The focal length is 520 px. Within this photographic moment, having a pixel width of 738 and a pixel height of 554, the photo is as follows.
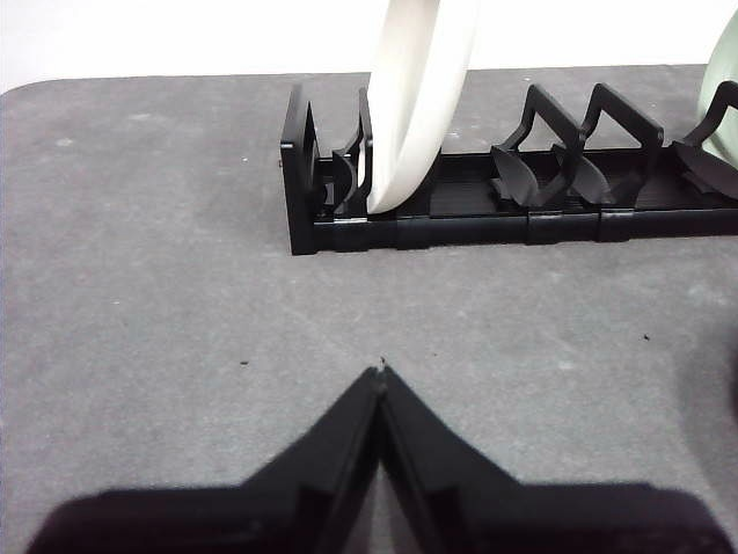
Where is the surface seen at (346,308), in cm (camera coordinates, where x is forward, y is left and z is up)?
(30.9, 1.3, -1.9)

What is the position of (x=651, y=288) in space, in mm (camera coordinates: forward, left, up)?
(321, -173, -7)

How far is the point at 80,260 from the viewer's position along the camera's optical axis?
0.351 m

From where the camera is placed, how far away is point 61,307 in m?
0.311

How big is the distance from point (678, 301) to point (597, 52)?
1.634 ft

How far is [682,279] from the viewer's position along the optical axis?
32.7cm

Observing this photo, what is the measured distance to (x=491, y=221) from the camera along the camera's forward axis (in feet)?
1.154

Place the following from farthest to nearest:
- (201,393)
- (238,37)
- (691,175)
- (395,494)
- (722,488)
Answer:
(238,37) → (691,175) → (201,393) → (722,488) → (395,494)

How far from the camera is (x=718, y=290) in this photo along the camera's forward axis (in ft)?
1.045

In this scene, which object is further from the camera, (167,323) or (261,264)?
(261,264)

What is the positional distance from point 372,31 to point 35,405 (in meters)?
0.567

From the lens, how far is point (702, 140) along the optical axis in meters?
0.433

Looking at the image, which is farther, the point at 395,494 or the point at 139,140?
the point at 139,140

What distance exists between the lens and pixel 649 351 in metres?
0.279

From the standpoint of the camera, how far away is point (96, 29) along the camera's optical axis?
0.635 metres

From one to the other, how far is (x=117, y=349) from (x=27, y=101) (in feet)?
1.522

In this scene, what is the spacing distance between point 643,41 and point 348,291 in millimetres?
604

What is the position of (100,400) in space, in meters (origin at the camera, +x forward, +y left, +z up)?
(0.257, 0.129, -0.059)

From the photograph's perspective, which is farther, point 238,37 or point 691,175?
point 238,37

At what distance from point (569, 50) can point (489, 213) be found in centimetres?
45.0

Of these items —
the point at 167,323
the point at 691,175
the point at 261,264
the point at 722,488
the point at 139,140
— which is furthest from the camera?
the point at 139,140

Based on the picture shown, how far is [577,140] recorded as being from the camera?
0.333 metres

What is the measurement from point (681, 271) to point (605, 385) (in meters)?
0.124
